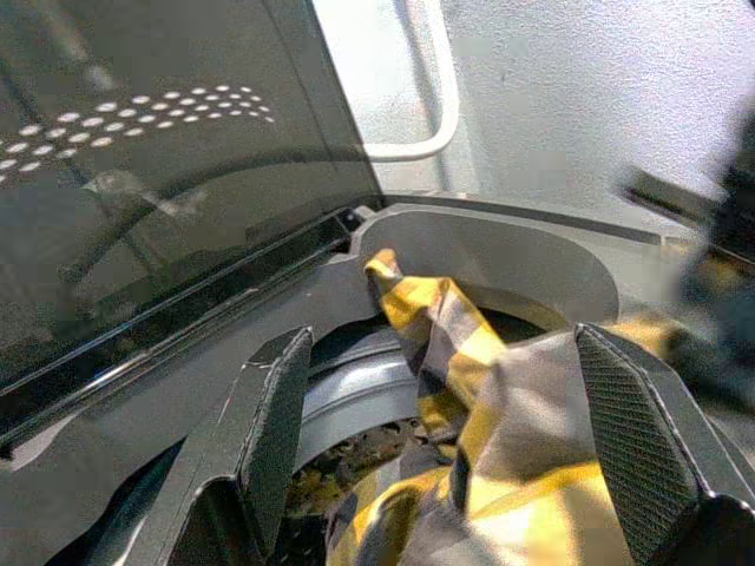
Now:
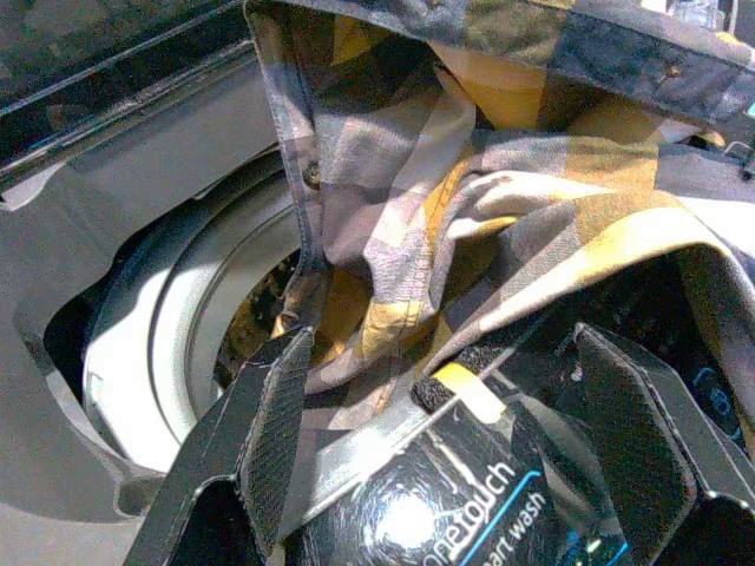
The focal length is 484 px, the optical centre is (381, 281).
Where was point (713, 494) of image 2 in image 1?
on the gripper
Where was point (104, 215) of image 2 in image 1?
[107, 459]
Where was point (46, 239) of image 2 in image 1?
[45, 493]
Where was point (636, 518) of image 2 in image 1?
on the gripper
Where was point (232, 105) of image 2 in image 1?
[238, 346]
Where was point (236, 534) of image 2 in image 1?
on the gripper
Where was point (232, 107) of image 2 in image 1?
[238, 348]
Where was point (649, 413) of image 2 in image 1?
on the gripper
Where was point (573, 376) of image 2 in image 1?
out of view
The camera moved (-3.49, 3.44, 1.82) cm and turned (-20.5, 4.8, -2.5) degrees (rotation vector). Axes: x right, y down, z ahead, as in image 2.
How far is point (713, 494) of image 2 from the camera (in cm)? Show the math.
Match in image 1: it moves with the camera, so can't triangulate
Estimated depth ≈ 6.5 cm
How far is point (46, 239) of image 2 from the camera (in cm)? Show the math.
Match in image 1: (45, 493)
Lens distortion: small
Corrected for the turn = (45, 493) rotated by (20.5, -4.8, 2.5) degrees = (7, 299)
Parallax in y = 299 − 239 = 60 px
Pixels from centre = 299 − 281 = 18 px
Depth = (focal length × move down − pixels from centre × move ahead) / parallax = (484 × 3.44 − 18 × 1.82) / 60 = (1664.96 − 32.76) / 60 = 1632.2 / 60 = 27.2 cm
